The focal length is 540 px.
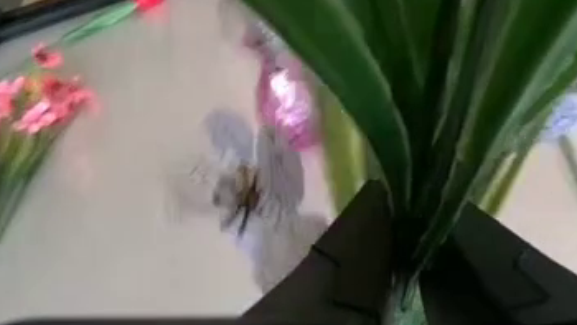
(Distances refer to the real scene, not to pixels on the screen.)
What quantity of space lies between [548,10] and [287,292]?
0.054 meters

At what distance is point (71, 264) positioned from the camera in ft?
1.477

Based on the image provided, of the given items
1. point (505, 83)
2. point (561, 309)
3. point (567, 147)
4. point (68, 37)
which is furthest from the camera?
point (68, 37)

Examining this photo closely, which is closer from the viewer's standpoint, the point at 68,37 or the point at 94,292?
the point at 94,292

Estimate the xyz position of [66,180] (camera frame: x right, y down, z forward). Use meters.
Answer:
(-0.209, 0.016, 0.530)

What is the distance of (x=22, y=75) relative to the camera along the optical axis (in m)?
0.721

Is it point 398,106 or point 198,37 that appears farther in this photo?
point 198,37

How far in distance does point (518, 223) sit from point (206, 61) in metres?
0.391

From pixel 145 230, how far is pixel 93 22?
432 mm

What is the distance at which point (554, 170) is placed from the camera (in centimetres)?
36.9

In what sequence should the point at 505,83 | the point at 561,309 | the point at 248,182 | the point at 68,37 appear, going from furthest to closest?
the point at 68,37, the point at 248,182, the point at 505,83, the point at 561,309

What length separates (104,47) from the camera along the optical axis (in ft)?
2.325

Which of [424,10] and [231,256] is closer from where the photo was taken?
[424,10]

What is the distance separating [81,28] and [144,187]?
382mm

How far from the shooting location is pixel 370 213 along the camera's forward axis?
0.086 m

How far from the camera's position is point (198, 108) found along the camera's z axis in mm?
553

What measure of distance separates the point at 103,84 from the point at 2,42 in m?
0.276

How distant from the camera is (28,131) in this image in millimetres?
572

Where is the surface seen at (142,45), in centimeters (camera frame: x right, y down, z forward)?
(-18.3, -14.9, 68.3)

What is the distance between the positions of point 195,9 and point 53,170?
0.292 metres

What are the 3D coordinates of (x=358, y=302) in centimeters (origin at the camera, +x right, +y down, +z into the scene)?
(0.8, 1.6, 6.1)

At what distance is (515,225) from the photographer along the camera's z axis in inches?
13.76

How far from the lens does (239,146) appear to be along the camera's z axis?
492mm
